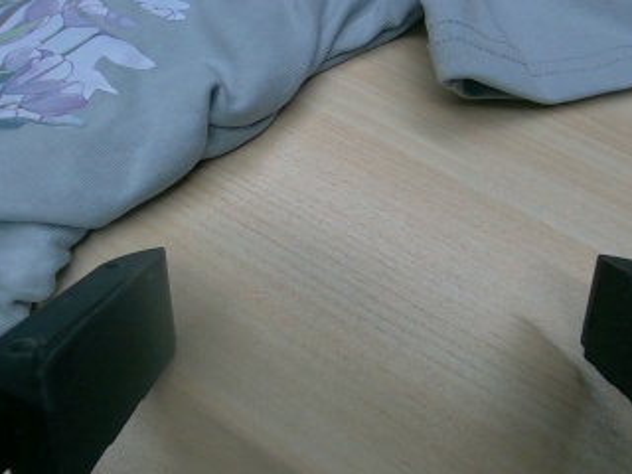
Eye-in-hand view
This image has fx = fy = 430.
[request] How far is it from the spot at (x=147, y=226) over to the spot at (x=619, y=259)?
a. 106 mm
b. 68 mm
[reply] a
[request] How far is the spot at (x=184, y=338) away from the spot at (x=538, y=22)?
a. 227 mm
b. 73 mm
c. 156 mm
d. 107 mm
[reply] c
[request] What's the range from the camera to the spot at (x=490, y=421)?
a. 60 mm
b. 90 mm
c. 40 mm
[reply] b
